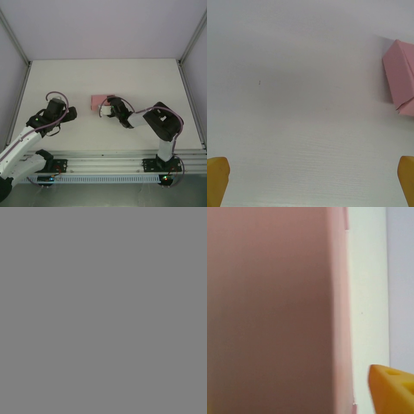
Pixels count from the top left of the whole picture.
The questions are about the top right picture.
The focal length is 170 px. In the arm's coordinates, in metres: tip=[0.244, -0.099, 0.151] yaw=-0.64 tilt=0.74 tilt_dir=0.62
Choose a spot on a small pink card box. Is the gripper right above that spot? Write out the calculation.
Small pink card box: at (413, 82)
Spot straight below the gripper: (282, 153)
Gap right in the image ≈ 0.151 m
Gap up in the image ≈ 0.086 m
Image right, in the arm's axes = (cos(yaw), sin(yaw)) = (cos(-0.64), sin(-0.64)) = (0.802, -0.597)
Image up, in the arm's axes = (-sin(yaw), cos(yaw)) = (0.597, 0.802)
Move = gap right · image right + gap up · image up = 0.151 · (0.802, -0.597) + 0.086 · (0.597, 0.802) = (0.172, -0.021) m
New position = tip + move = (0.244, -0.099) + (0.172, -0.021) = (0.416, -0.120) m
Distance to move = √(0.172² + (-0.021)²) = 0.173 m
Lined up (within 0.02 m)? 0.173 ≥ 0.02, so no
